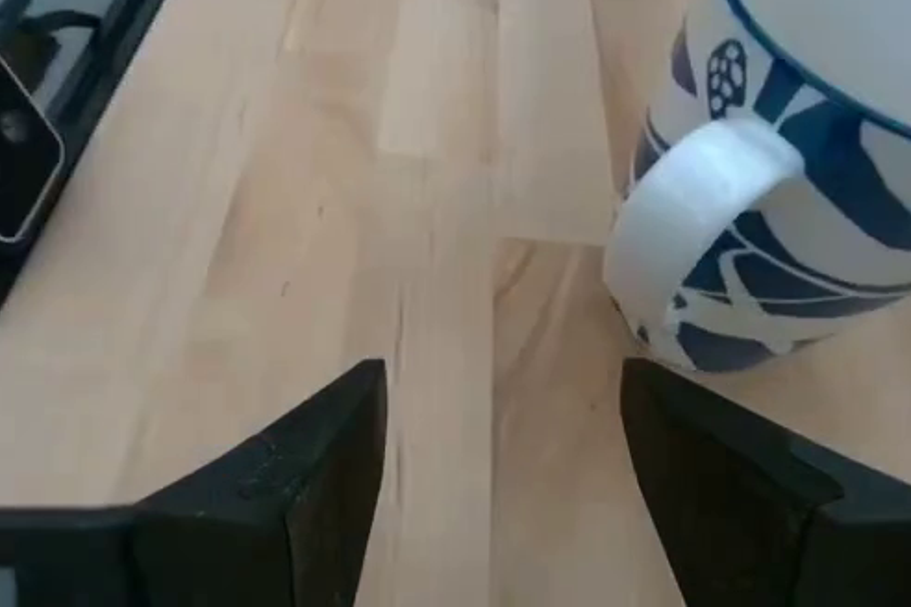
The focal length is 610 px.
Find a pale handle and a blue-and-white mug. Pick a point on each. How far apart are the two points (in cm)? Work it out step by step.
Pale handle: pixel (711, 178), depth ≈ 11.3 cm
Blue-and-white mug: pixel (852, 108), depth ≈ 10.2 cm
Gap across the image ≈ 2.2 cm
Depth gap = 11.3 − 10.2 = 1.1 cm
Straight-line distance = √(gap across the image² + depth gap²) = √(2.2² + 1.1²) = 2.5 cm
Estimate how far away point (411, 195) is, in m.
0.220
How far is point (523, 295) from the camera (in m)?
0.202
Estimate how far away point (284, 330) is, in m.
0.186
